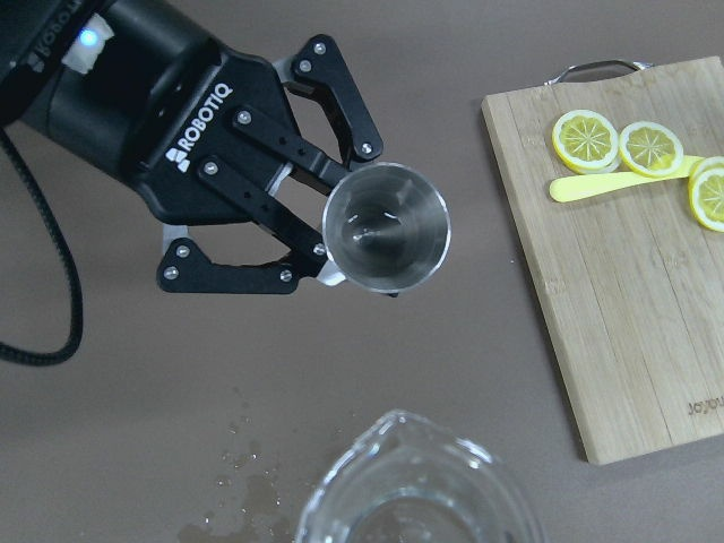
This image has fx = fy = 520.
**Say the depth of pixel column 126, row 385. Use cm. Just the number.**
41.3

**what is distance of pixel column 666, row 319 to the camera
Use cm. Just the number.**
43.5

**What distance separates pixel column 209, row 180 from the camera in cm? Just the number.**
21.7

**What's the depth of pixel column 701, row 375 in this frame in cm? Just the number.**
42.5

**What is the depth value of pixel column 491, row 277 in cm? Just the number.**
45.4

